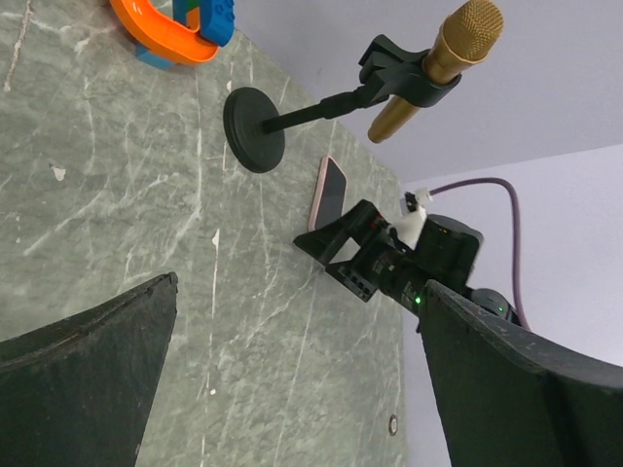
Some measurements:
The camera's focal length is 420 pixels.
Not the pixel distance, the real one: how far is pixel [342, 21] from pixel [268, 91]? Use cm. A rough figure will do. Digits only. 13
I'm trying to figure out if pixel [110, 269] or pixel [284, 429] is closer to the camera. Which? pixel [110, 269]
camera to pixel [342, 21] distance pls
Use cm. A rough figure will do. Digits only. 55
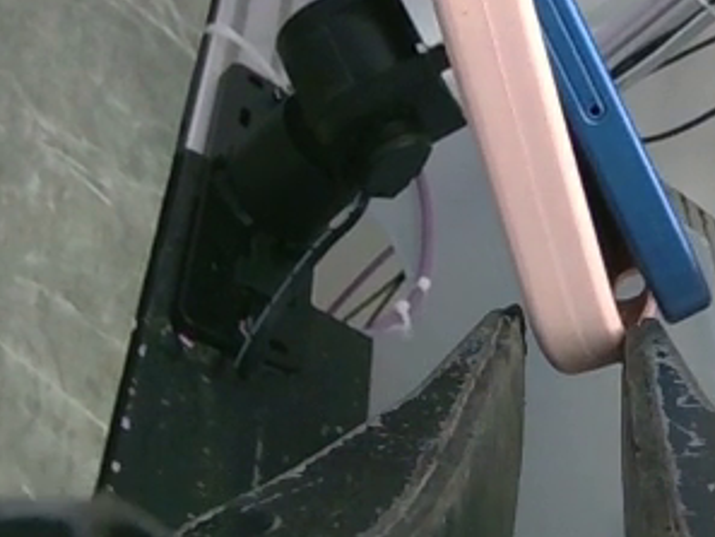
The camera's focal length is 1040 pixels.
Not the pixel distance, the real one: how far is pixel [651, 415] from pixel [128, 128]? Use cm. A rough figure will do. Digits only. 50
I'm trying to figure out if pixel [345, 497] or pixel [562, 254] is closer to the camera. Which? pixel [345, 497]
camera to pixel [128, 128] distance pls
Use cm. A rough figure will do. Digits only. 57
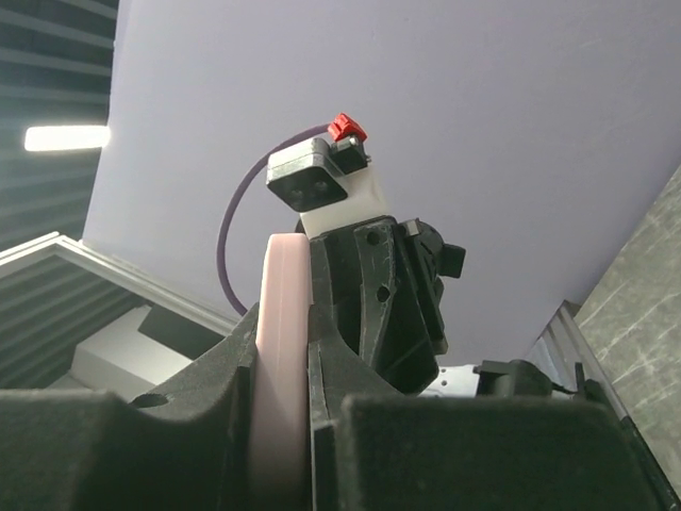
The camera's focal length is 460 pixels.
Not the pixel distance, the real one: how far is pixel [577, 320] from pixel [9, 449]? Use cm. A rough figure will do. Digits only. 78
I'm trying to figure out if pixel [69, 176] or pixel [577, 320] is closer to the camera. Which? pixel [577, 320]
camera to pixel [508, 286] distance pls
Use cm. A rough figure will do. Digits only. 77
